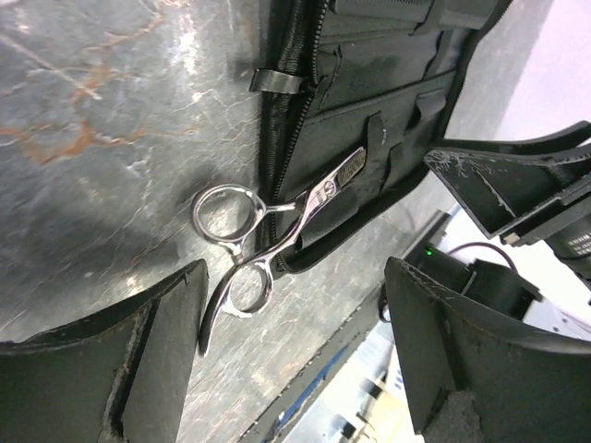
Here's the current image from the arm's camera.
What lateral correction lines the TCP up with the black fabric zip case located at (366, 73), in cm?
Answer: Right 3.5 cm.
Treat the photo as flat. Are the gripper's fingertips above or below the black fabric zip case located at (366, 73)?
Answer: Below.
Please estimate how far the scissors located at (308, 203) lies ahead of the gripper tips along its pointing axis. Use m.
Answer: 0.039 m.
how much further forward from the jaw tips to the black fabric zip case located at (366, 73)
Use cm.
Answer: 9.2 cm.
